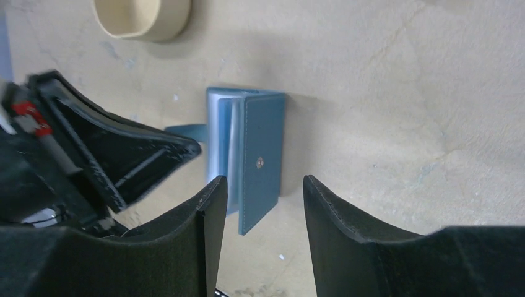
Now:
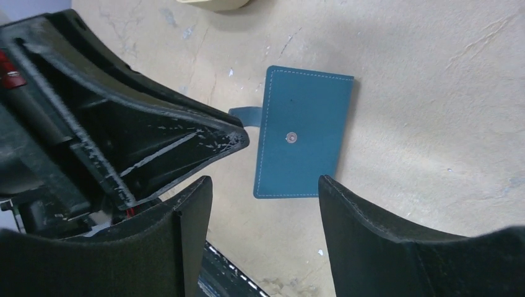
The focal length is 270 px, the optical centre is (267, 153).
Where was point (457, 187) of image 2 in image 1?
[383, 180]
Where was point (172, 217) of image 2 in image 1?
on the gripper
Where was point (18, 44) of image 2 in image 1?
moved
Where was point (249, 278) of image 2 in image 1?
[222, 292]
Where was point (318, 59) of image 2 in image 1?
[251, 78]
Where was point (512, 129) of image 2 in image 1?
[415, 124]
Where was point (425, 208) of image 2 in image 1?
[361, 203]
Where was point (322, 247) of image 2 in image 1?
[282, 252]
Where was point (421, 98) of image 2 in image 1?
[342, 105]
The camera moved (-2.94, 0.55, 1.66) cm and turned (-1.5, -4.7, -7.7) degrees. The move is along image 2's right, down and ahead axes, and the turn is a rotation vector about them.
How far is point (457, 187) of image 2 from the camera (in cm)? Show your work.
In image 1: (383, 180)
Lens distortion: small
Corrected for the turn = (383, 180) rotated by (1.5, 4.7, 7.7) degrees = (405, 191)
Parallax in x = 405 - 457 = -52 px
Pixels from centre = 405 - 267 = 138 px
Depth = (focal length * move right - pixels from centre * move ahead) / parallax = (270 * (-2.94) - 138 * 1.66) / (-52) = (-793.8 - 229.08) / (-52) = -1022.88 / (-52) = 19.7 cm
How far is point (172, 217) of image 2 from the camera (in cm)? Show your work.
In image 1: it moves with the camera, so can't triangulate
Depth: about 8.9 cm
